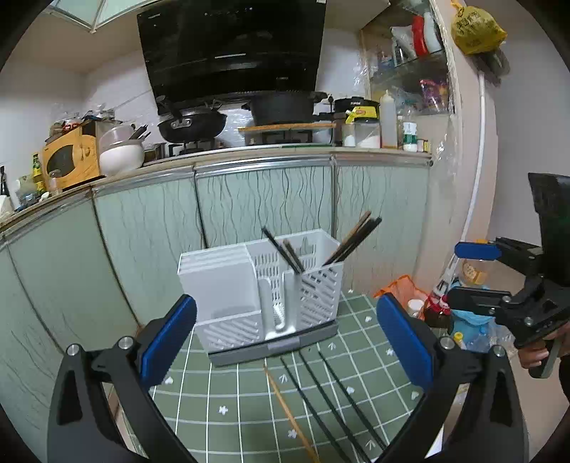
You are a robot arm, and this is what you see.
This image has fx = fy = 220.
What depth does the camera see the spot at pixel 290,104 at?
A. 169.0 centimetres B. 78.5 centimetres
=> B.
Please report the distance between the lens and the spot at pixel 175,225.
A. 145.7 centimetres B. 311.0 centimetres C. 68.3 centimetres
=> C.
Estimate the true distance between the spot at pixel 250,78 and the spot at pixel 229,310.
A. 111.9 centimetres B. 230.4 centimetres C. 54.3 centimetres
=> A.
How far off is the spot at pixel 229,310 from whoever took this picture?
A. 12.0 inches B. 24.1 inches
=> A.
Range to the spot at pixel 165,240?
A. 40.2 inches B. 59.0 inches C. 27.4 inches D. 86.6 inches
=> C.
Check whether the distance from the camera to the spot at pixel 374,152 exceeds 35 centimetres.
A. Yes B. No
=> A.
